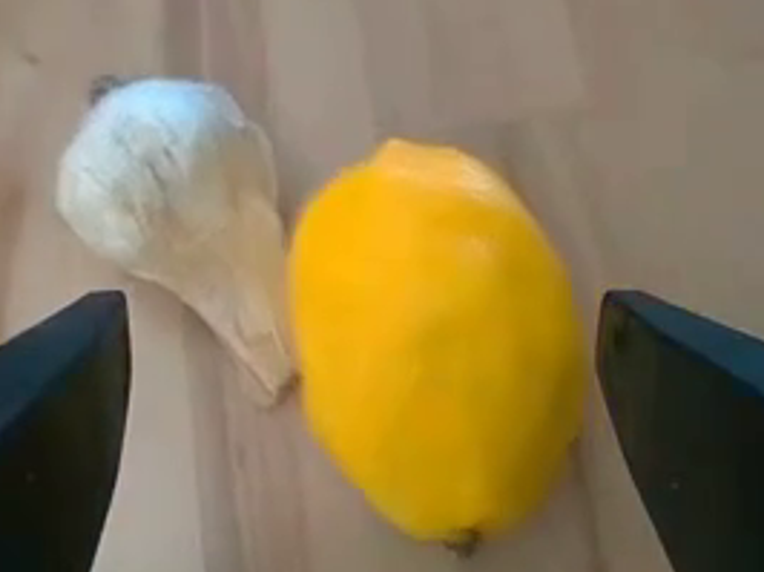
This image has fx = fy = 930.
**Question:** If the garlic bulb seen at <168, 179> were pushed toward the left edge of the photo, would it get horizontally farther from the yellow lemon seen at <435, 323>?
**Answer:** yes

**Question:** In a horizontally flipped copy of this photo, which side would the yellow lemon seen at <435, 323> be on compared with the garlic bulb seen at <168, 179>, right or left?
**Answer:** left

